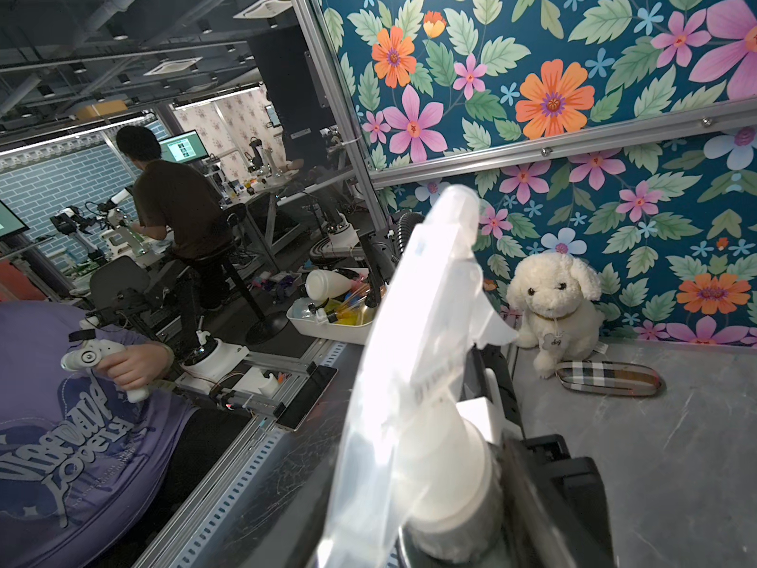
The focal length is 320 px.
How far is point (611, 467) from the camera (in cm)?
48.6
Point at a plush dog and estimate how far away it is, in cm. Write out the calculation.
Position in the image: (555, 287)
Endpoints: (545, 252), (568, 359)
Size in the image = √((568 − 545)² + (359 − 252)²) = 109 px
Actual size ≈ 20.2 cm
Distance from the camera = focal length × actual size ÷ size in the image = 320 × 20.2 ÷ 109 = 59.3 cm
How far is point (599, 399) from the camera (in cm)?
57.4
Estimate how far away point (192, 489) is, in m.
0.698
